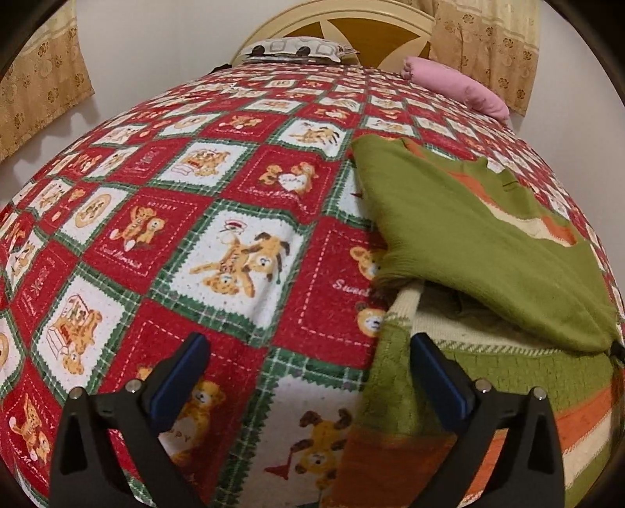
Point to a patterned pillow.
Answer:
(296, 49)

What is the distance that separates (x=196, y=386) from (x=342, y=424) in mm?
69

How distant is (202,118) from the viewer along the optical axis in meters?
0.284

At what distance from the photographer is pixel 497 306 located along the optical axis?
96 millimetres

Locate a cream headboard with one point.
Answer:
(344, 15)

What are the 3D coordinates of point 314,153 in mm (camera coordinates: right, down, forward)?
(10, -116, 226)

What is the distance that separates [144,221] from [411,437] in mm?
223

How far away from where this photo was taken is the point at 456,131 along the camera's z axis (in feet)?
1.193

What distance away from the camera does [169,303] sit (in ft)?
0.399

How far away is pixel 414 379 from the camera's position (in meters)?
0.090

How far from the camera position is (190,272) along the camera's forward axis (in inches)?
5.33

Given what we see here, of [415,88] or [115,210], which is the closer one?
[115,210]

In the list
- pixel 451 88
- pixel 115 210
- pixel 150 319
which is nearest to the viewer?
pixel 150 319

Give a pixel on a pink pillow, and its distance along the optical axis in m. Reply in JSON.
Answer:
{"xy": [461, 90], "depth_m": 0.665}

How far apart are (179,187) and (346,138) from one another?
0.644 ft

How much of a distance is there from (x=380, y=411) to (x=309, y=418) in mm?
31

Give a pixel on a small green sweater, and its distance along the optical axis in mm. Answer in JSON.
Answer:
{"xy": [488, 242], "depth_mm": 130}

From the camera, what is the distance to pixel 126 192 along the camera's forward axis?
186mm

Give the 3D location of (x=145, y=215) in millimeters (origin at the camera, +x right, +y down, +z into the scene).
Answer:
(-133, -43, 164)

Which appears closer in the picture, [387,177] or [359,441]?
[359,441]

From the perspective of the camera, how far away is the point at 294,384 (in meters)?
0.097
